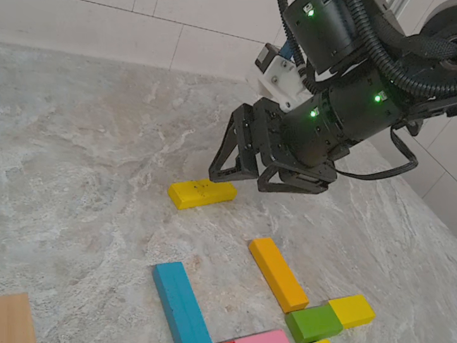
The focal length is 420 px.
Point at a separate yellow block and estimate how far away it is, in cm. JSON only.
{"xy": [268, 259], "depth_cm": 49.4}
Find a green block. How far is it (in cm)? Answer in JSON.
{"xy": [315, 323], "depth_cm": 45.7}
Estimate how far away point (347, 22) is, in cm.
35.0
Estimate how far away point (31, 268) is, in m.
0.369
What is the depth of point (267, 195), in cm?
60.2
